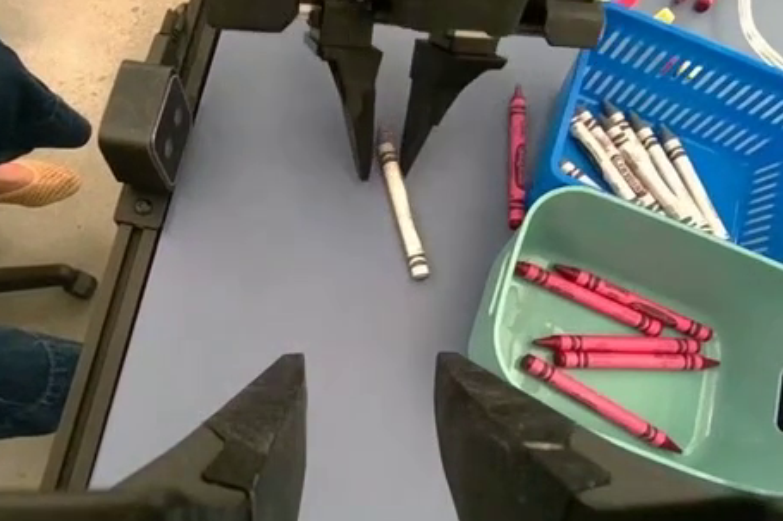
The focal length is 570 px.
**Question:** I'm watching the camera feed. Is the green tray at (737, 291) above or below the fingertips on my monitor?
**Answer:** Above

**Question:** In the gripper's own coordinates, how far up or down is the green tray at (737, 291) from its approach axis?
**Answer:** 1.6 inches down

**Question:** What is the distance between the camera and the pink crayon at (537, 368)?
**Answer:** 11.1 inches

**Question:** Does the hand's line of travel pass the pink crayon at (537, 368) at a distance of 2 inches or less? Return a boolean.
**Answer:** False

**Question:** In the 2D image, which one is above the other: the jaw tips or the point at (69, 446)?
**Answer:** The jaw tips

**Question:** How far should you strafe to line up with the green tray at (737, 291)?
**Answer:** 7.7 inches to the right

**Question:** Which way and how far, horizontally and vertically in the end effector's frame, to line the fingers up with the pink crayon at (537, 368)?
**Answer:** 3.8 inches to the right, 3.1 inches down

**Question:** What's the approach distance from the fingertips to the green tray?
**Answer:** 6.5 inches

